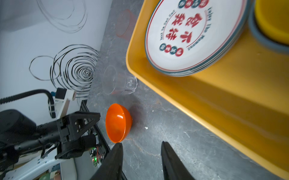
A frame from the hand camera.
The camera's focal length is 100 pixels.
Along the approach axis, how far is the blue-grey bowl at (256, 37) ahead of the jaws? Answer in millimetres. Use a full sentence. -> In the pointing direction, the distance still to close between the jaws and the blue-grey bowl at (256, 37) is 85 millimetres.
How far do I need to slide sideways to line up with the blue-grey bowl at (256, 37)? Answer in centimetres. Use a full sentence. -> To be in line with the blue-grey bowl at (256, 37), the fingertips should slide 15.4 centimetres right.
